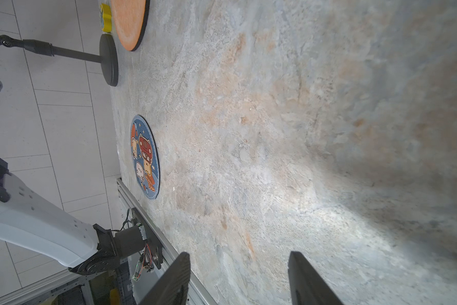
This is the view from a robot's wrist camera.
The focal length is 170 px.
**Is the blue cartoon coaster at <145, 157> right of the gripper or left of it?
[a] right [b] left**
b

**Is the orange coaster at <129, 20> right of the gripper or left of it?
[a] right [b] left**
b

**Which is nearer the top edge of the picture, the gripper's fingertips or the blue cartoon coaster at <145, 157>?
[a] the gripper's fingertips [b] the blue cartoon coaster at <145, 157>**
b

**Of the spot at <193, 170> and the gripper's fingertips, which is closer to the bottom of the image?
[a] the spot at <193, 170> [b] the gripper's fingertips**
b

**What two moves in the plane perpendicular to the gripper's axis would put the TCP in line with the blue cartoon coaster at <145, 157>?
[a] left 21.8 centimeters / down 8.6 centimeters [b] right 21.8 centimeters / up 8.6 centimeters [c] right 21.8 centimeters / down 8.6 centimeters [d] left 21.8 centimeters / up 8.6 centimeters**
a

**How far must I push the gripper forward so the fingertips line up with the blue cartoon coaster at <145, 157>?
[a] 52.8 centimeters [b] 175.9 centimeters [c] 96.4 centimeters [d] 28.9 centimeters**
d

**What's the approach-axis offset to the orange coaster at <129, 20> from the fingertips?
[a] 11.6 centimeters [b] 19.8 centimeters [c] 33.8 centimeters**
c

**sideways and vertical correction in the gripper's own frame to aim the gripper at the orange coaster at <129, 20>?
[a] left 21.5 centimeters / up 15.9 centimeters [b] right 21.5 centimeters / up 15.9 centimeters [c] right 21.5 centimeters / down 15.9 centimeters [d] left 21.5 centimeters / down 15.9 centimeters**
a

